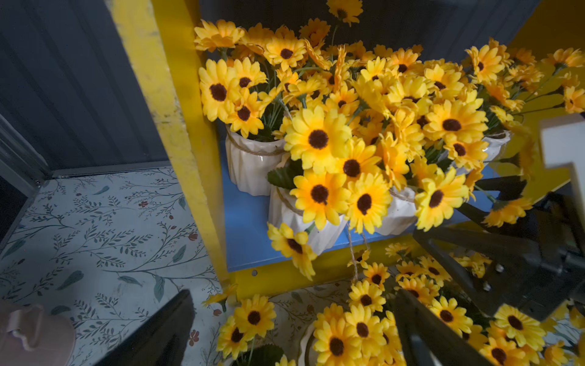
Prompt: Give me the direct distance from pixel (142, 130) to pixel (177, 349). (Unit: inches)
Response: ~19.0 inches

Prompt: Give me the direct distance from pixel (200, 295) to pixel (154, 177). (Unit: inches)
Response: ~10.6 inches

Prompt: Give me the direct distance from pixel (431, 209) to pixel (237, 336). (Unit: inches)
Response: ~7.7 inches

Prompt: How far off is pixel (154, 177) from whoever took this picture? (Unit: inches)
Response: ~17.6 inches

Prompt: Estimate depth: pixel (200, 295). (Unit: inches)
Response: ~12.6 inches

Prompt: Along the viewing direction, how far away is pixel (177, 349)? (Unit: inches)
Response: ~3.3 inches

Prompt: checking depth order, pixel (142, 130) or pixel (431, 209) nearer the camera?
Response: pixel (431, 209)

